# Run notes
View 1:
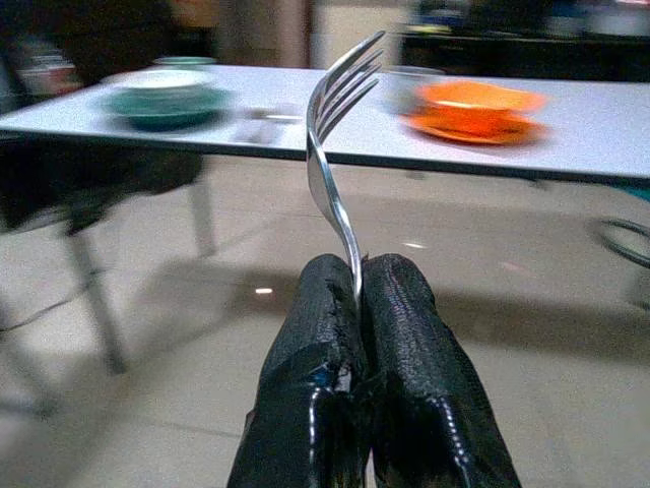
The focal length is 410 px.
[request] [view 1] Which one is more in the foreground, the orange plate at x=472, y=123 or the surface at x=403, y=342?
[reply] The surface at x=403, y=342
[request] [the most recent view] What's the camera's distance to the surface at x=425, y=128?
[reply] 25.9 in
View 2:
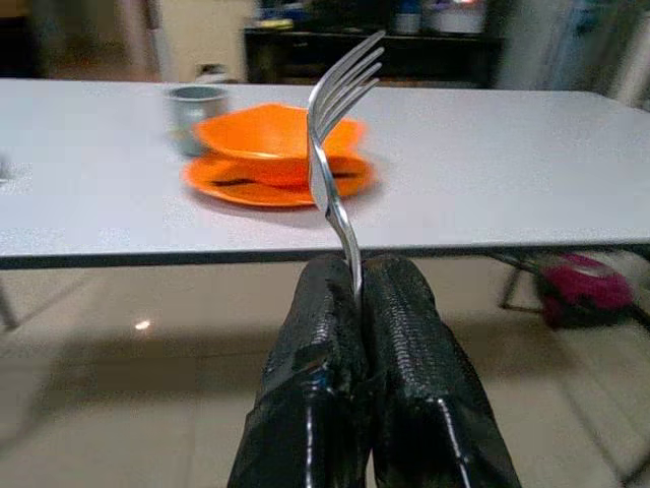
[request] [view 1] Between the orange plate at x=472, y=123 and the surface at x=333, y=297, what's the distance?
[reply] 24.9 in
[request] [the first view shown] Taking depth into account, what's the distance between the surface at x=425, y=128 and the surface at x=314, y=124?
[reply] 23.1 in
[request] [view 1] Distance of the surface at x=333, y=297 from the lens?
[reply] 2.9 in
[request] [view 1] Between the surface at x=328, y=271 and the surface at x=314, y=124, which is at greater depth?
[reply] The surface at x=314, y=124
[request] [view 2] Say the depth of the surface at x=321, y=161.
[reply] 3.8 in
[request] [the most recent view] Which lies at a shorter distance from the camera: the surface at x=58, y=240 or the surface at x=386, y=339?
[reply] The surface at x=386, y=339
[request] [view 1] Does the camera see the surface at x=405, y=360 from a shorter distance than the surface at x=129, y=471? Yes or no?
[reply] Yes
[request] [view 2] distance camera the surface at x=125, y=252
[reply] 14.0 in
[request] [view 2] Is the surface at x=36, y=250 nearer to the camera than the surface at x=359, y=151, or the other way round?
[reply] The surface at x=36, y=250
